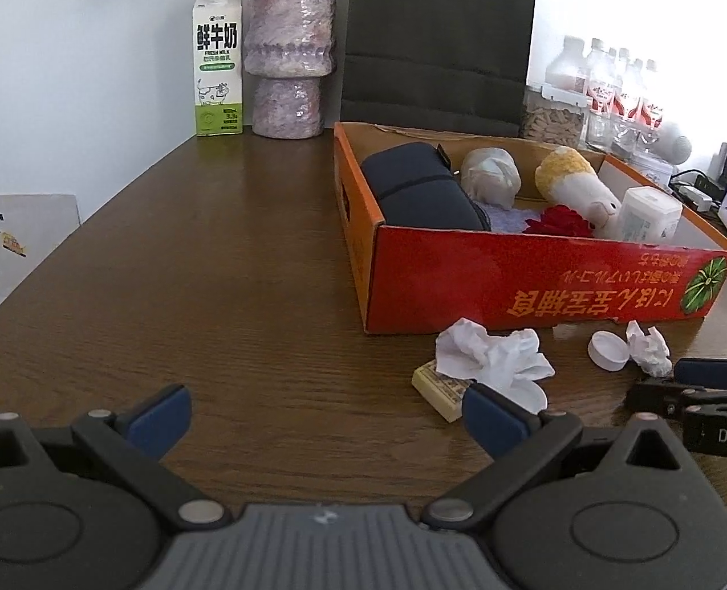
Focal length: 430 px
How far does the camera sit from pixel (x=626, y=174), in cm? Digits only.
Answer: 40.4
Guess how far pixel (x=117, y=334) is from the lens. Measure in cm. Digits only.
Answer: 22.8
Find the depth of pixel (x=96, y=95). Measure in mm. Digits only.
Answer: 625
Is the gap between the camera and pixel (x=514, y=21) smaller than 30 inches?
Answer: Yes
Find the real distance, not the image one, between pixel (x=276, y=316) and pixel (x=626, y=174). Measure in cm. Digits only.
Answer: 41.2
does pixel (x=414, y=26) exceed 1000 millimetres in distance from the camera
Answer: No
